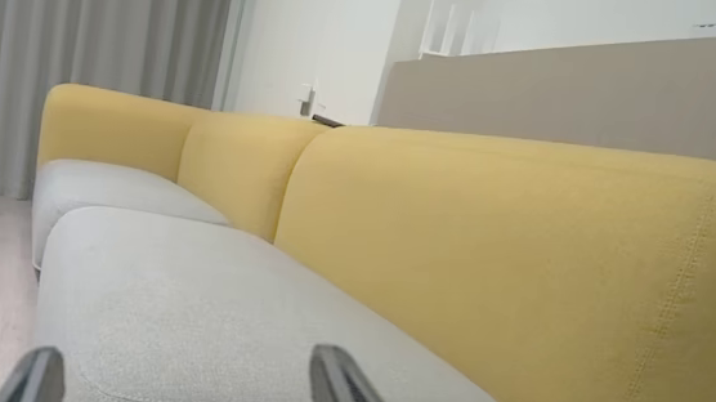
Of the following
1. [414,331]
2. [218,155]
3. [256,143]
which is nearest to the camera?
[414,331]

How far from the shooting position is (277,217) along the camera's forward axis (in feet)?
5.864

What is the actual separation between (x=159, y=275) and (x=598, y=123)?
0.860 metres

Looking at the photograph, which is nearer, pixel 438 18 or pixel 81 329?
pixel 81 329

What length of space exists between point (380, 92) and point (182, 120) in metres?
1.068

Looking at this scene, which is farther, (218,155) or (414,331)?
(218,155)

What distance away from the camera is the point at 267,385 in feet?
2.080

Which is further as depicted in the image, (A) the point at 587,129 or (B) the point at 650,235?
(A) the point at 587,129

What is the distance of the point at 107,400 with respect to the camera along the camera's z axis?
54.3 cm

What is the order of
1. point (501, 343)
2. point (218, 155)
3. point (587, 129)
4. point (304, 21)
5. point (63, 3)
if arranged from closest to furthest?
point (501, 343), point (587, 129), point (218, 155), point (304, 21), point (63, 3)

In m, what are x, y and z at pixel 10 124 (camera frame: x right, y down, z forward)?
(-1.846, -0.456, 3.184)

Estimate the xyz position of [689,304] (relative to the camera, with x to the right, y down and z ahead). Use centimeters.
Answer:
(35.2, 11.8, 78.4)

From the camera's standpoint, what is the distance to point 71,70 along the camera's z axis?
3.309 metres

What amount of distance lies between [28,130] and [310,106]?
1763 millimetres

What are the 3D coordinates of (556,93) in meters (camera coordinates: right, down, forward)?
(0.375, -0.202, 1.438)

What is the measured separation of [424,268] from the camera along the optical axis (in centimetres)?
113.0

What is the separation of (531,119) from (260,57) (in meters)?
1.826

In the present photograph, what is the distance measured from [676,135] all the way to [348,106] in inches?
45.78

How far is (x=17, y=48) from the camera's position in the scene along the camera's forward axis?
3.160m

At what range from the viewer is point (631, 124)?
126.2 cm

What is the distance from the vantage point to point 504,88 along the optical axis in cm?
157.7

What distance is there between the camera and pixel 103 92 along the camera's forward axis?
107.37 inches

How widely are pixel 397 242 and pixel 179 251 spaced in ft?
1.309
